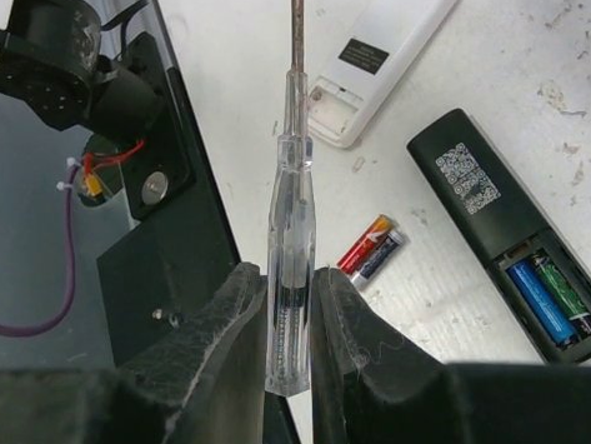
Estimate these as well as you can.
Distance, the point at (452, 128) to the point at (504, 302)? In m, please. -> 0.103 m
For this image, is the camera closer to the point at (452, 128) or not, when compared with the point at (250, 39)? Yes or no? -> Yes
Check whether the distance from the camera to the point at (145, 237) is below 0.6 m. Yes or no? -> Yes
Determine the distance from the point at (351, 335) to the point at (250, 39). In m, please. -> 0.412 m
What's the z-distance of the point at (108, 68) from the camera? In m, please. -> 0.446 m
